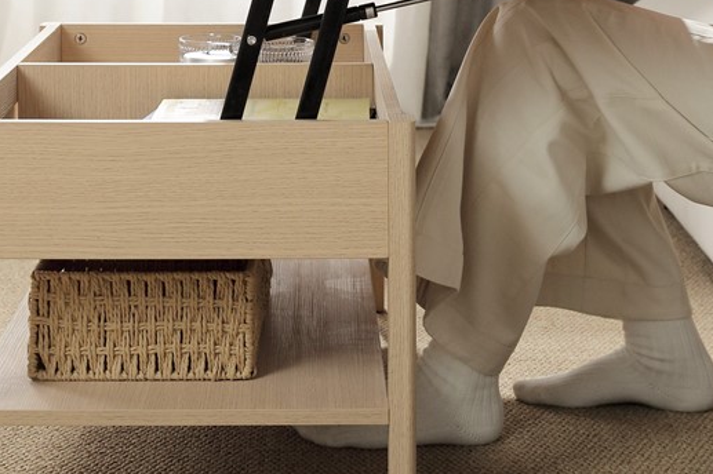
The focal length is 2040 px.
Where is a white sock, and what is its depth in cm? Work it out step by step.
Location: (637, 372)
Edge pixels: (515, 393), (710, 360)
Size in the image = √((710 - 515)² + (393 - 360)²) = 198 px
Real size ≈ 23.2 cm
Distance = focal length · real size / size in the image = 2040 · 23.2 / 198 = 239.0 cm
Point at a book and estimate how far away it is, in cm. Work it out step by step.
Location: (257, 109)
Edge pixels: (146, 117), (367, 106)
Size in the image = √((367 - 146)² + (117 - 106)²) = 221 px
Real size ≈ 24.6 cm
Distance = focal length · real size / size in the image = 2040 · 24.6 / 221 = 227.1 cm
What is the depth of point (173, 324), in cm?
213.1
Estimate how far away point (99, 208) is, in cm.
203.2
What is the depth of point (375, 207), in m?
2.032
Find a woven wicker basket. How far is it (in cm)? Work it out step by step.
Location: (146, 318)
Edge pixels: (31, 324), (265, 313)
Size in the image = √((265 - 31)² + (324 - 313)²) = 234 px
Real size ≈ 24.6 cm
Distance = focal length · real size / size in the image = 2040 · 24.6 / 234 = 214.5 cm
